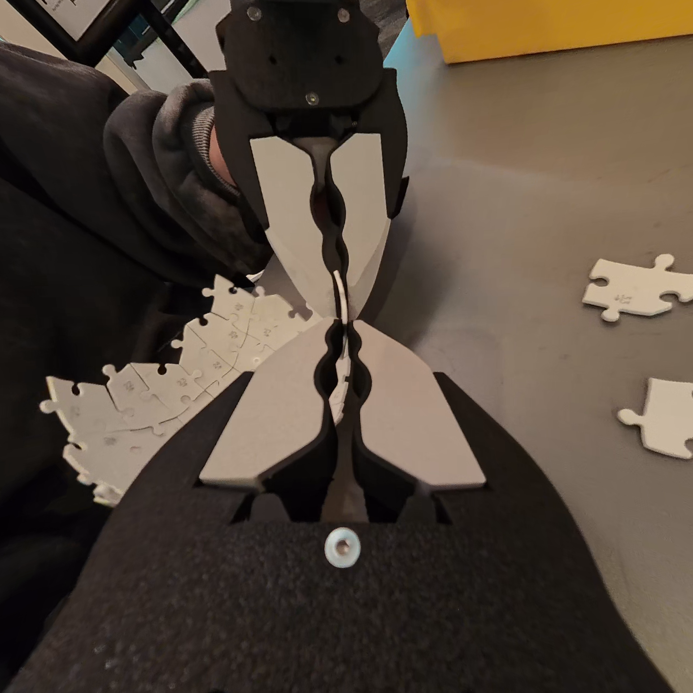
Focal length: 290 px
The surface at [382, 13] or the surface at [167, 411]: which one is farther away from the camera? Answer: The surface at [382, 13].
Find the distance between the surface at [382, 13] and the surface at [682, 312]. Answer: About 3.142 m.
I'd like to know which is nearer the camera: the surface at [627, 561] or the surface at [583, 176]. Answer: The surface at [627, 561].
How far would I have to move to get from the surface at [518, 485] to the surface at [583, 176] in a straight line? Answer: About 0.182 m.
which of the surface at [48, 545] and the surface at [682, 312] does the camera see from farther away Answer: The surface at [48, 545].
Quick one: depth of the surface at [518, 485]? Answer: About 0.063 m.
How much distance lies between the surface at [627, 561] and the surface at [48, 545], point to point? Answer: About 0.399 m.
